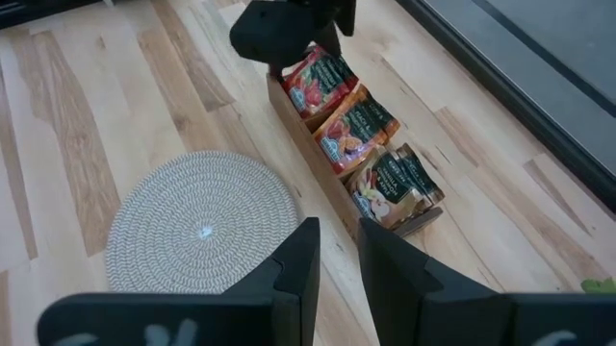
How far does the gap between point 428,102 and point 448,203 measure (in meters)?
0.146

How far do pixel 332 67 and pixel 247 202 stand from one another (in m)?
0.178

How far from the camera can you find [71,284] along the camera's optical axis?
308 millimetres

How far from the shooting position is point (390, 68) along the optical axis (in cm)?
44.9

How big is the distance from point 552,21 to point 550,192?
6.129 ft

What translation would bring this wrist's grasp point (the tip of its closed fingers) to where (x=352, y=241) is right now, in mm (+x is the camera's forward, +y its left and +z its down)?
(228, -37, 53)

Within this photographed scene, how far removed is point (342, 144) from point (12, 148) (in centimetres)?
39.4

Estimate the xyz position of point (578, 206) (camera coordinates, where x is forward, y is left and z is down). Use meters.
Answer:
(0.363, -0.317, 0.036)

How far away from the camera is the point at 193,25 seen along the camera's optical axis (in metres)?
0.476

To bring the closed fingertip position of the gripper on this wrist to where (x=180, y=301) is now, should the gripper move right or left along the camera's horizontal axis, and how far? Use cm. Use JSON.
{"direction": "left", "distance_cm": 2.5}

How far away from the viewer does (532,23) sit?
5.490ft

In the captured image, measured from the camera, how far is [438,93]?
0.431 metres

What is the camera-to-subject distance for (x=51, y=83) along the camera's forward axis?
1.369 feet

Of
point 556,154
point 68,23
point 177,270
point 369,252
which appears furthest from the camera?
point 68,23

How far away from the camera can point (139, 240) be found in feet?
1.064

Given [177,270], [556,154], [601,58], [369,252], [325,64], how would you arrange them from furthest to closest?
[601,58]
[556,154]
[325,64]
[177,270]
[369,252]

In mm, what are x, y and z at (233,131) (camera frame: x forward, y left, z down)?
(394, 95, -56)

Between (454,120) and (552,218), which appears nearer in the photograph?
(552,218)

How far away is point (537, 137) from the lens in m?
0.402

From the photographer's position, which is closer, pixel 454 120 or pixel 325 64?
pixel 325 64

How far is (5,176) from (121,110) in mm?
145

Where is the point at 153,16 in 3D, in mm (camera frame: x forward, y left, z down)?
(481, 242, -247)

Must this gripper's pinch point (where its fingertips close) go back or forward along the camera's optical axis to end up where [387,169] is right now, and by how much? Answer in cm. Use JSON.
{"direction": "forward", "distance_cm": 17.4}

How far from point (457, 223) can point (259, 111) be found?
0.276 m

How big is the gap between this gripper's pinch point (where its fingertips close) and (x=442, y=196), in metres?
0.212

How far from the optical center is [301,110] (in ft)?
1.204

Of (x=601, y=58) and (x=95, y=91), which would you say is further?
(x=601, y=58)
